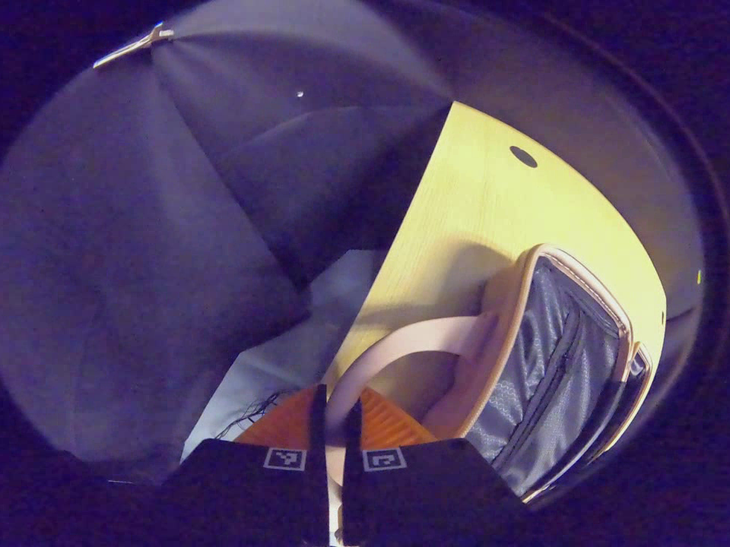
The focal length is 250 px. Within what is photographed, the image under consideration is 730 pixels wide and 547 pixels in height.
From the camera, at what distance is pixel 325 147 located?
1.176ft

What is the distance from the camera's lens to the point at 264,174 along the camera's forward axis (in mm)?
308

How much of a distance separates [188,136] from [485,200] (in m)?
0.345

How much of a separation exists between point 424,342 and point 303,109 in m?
0.372

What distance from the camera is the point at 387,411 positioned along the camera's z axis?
0.339 feet

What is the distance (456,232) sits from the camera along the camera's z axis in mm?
222

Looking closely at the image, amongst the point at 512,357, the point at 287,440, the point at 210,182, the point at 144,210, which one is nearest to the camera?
the point at 287,440

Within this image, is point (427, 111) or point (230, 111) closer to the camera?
point (230, 111)

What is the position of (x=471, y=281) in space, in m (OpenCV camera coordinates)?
(0.096, 0.008, 0.204)

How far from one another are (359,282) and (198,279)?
549mm

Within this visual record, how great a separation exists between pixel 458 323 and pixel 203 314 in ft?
1.274

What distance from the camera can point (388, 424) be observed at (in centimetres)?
9.1

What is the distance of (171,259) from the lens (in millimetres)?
240

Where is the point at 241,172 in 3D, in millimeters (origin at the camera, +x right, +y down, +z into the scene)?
(-163, -159, 273)

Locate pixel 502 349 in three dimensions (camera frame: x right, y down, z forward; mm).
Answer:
(76, 45, 111)

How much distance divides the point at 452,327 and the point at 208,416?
2.712ft

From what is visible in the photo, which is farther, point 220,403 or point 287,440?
point 220,403

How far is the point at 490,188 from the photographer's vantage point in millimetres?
256

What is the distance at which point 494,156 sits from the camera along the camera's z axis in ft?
0.942

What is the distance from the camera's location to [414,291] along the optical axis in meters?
0.195

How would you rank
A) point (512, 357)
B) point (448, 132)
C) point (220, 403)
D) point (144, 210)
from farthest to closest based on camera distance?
1. point (220, 403)
2. point (448, 132)
3. point (144, 210)
4. point (512, 357)

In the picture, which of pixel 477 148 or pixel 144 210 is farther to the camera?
pixel 477 148

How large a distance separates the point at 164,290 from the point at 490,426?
398mm
